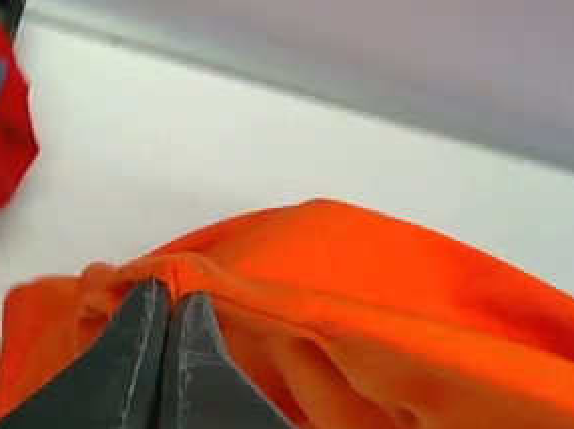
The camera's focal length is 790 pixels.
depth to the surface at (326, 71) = 67.5 cm
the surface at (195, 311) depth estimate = 12.5 cm
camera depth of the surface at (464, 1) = 58.7 cm
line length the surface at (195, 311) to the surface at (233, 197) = 49.1 cm
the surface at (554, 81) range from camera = 67.9 cm
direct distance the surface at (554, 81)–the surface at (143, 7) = 34.3 cm
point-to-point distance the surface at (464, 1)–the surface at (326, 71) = 13.4 cm
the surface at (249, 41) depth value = 64.4 cm
